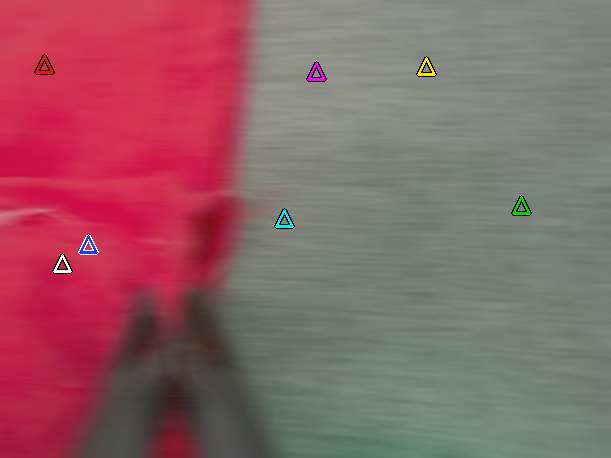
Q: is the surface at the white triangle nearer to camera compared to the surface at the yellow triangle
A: Yes
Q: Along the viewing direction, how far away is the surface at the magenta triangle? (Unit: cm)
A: Looks like 13.3 cm.
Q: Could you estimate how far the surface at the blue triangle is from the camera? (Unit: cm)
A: Close to 10.1 cm.
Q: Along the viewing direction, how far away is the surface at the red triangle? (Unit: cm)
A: I'd estimate 12.9 cm.
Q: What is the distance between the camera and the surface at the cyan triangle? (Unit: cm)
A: 11.4 cm.
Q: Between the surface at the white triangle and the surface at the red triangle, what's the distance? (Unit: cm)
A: Straight line: 6.8 cm.
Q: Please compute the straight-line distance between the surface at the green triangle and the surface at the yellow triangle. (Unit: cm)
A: roughly 4.1 cm
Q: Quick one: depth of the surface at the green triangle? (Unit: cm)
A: Around 11.8 cm.
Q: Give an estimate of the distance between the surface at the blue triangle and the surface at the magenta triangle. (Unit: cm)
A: Looks like 7.3 cm.
